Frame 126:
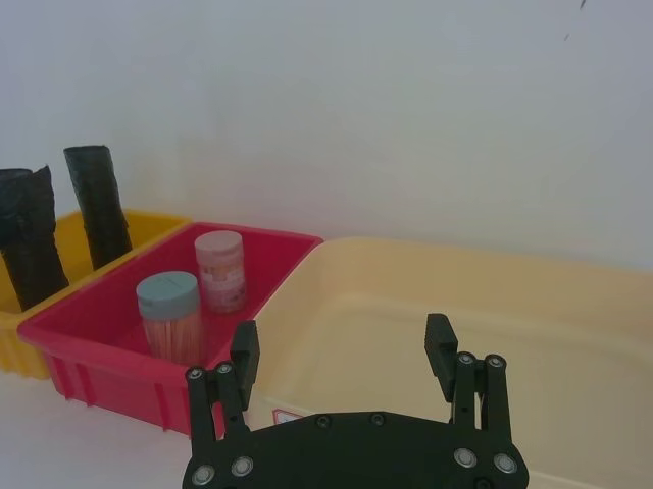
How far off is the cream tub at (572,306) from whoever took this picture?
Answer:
I'd estimate 39.4 centimetres.
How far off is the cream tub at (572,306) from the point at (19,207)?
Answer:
Looks like 52.2 centimetres.
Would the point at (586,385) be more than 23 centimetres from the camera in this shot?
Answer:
yes
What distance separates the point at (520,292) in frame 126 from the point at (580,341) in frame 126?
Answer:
They're about 7.1 centimetres apart.
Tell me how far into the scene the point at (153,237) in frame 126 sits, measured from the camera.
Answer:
52.5 centimetres, roughly.
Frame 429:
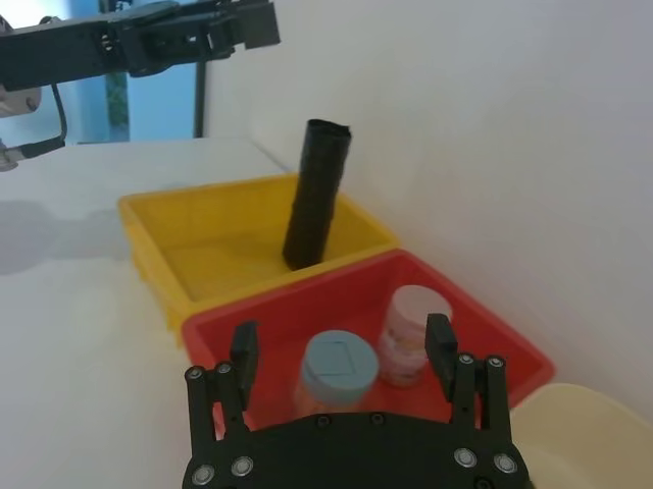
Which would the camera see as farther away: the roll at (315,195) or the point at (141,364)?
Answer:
Probably the roll at (315,195).
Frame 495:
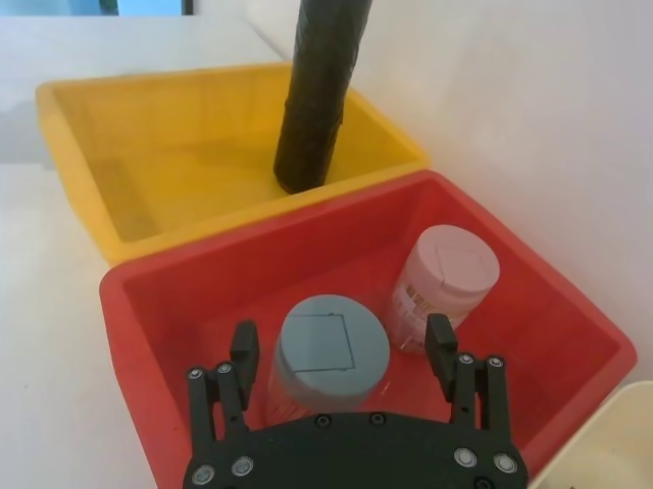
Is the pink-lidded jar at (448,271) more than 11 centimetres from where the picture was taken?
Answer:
yes
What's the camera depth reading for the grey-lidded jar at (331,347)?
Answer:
17.2 centimetres, roughly.
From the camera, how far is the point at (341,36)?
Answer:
Around 24.9 centimetres.
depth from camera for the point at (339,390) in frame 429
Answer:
24.6 centimetres or so.
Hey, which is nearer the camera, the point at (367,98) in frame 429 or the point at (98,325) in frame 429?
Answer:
The point at (98,325) in frame 429 sits closer.
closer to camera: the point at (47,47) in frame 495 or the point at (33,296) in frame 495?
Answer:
The closer one is the point at (33,296) in frame 495.
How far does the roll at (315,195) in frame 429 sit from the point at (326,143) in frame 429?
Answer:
Straight line: 5.6 centimetres.
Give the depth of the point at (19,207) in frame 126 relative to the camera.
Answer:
Approximately 34.5 centimetres.
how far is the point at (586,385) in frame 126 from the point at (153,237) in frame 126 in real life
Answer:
Roughly 50.4 centimetres in a straight line.
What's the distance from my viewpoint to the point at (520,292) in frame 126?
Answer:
Its depth is about 40.4 centimetres.
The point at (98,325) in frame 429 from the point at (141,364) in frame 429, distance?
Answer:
The distance is about 6.1 centimetres.
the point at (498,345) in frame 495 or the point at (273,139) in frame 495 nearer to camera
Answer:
Going with the point at (498,345) in frame 495.
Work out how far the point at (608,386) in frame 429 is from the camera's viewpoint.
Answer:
It's about 34.6 centimetres away.
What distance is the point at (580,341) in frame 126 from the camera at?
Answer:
Its depth is about 38.6 centimetres.
